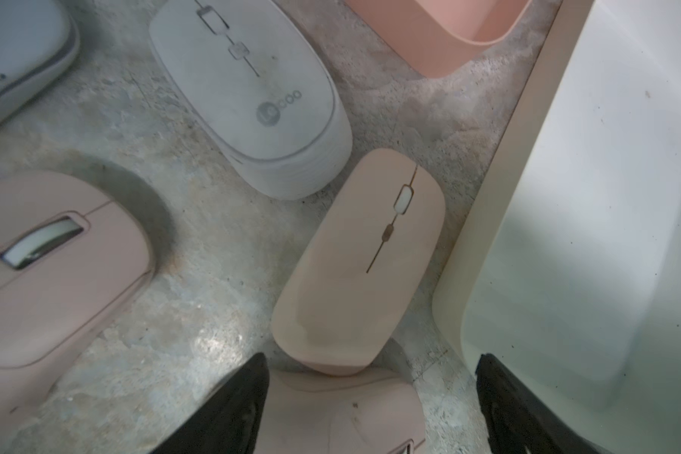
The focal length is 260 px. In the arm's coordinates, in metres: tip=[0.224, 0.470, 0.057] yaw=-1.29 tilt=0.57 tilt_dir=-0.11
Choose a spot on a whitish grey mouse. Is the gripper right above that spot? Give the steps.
Whitish grey mouse: pixel (255, 98)
Spot straight below the gripper: (355, 341)
Error right in the picture ≈ -0.045 m
Error up in the picture ≈ 0.097 m
Picture right, in the arm's axes = (cos(yaw), sin(yaw)) = (cos(-1.29), sin(-1.29)) = (0.277, -0.961)
Picture up, in the arm's axes = (-sin(yaw), cos(yaw)) = (0.961, 0.277)
Move = error right × picture right + error up × picture up = -0.045 × (0.277, -0.961) + 0.097 × (0.961, 0.277) = (0.081, 0.070) m
New position = tip + move = (0.224, 0.470) + (0.081, 0.070) = (0.305, 0.540) m
Distance to move = √(0.081² + 0.070²) = 0.107 m
Lined up (within 0.02 m)? 0.107 ≥ 0.02, so no
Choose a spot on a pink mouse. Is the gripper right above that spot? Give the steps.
Pink mouse: pixel (341, 412)
Spot straight below the gripper: (355, 341)
Error right in the picture ≈ -0.007 m
Error up in the picture ≈ -0.025 m
Picture right, in the arm's axes = (cos(yaw), sin(yaw)) = (cos(-1.29), sin(-1.29)) = (0.277, -0.961)
Picture up, in the arm's axes = (-sin(yaw), cos(yaw)) = (0.961, 0.277)
Move = error right × picture right + error up × picture up = -0.007 × (0.277, -0.961) + (-0.025) × (0.961, 0.277) = (-0.026, 0.000) m
New position = tip + move = (0.224, 0.470) + (-0.026, 0.000) = (0.198, 0.470) m
Distance to move = √((-0.026)² + 0.000²) = 0.026 m
Lined up (within 0.02 m)? 0.026 ≥ 0.02, so no
